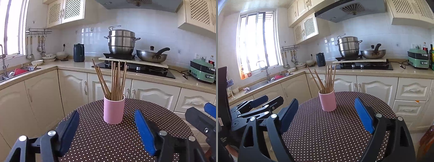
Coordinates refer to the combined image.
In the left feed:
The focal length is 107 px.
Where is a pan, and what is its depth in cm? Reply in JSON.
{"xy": [151, 54], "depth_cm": 83.0}
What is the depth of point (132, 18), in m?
1.14
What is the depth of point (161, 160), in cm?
5.0
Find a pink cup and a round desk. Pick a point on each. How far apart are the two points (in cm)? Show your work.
Pink cup: pixel (114, 109), depth ≈ 38.5 cm
Round desk: pixel (116, 150), depth ≈ 28.8 cm
Gap across the image ≈ 11.6 cm
Depth gap = 38.5 − 28.8 = 9.7 cm
Total distance = √(gap across the image² + depth gap²) = √(11.6² + 9.7²) = 15.1 cm
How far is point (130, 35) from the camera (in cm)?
93.0
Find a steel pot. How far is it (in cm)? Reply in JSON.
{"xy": [121, 41], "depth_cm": 94.0}
